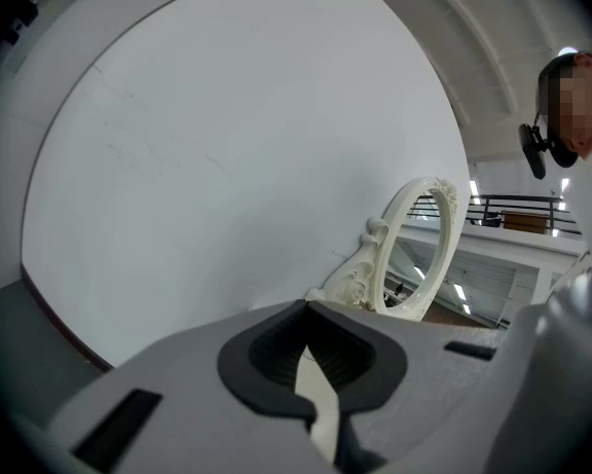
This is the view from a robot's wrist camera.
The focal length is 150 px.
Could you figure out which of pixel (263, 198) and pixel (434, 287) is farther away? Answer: That would be pixel (434, 287).
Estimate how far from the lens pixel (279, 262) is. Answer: Its depth is about 0.415 metres.
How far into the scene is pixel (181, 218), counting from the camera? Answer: That's 0.327 metres.
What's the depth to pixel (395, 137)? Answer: 0.446 metres, roughly.
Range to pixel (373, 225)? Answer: About 0.461 metres.
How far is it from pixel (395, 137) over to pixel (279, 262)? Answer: Around 0.609 metres.
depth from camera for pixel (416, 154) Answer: Roughly 0.494 metres.
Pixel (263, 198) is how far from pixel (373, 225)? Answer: The distance is about 0.348 metres.
